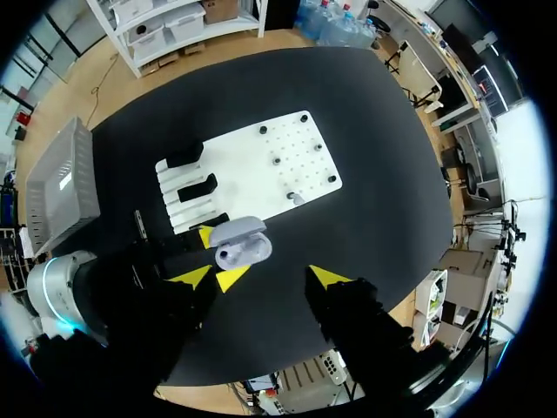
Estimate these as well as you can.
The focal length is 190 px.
**Need depth of the black stands at x=196, y=186 from the camera. Use inches. Roughly is fine.**
Approximately 10 inches.

**Find the depth of pixel x=292, y=158. Use inches. Roughly is fine.**
Approximately 12 inches.

**Looking at this photo, is pixel x=167, y=246 or pixel x=385, y=74 farther from where the picture was taken?**
Pixel x=385, y=74.

**Camera distance of pixel x=324, y=140, in inches? Roughly is fine.**
Approximately 12 inches.

**Estimate the distance from the camera to pixel x=293, y=106. Use inches. Roughly is fine.**
Approximately 12 inches.

